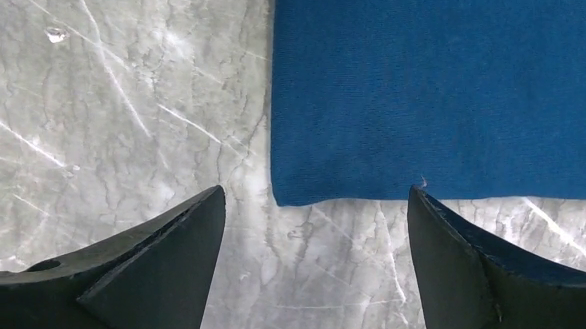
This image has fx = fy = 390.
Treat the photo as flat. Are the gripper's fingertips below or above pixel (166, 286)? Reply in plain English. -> In the photo, the gripper's fingertips are above pixel (166, 286).
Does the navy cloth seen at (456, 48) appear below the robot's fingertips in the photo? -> No.
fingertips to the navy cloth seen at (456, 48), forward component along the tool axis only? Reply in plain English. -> Measured along the approach axis, the fingertips are short of the navy cloth by 7.2 cm.
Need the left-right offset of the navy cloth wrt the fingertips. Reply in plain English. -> The lateral move that lines the hand up with the navy cloth is 6.5 cm to the right.
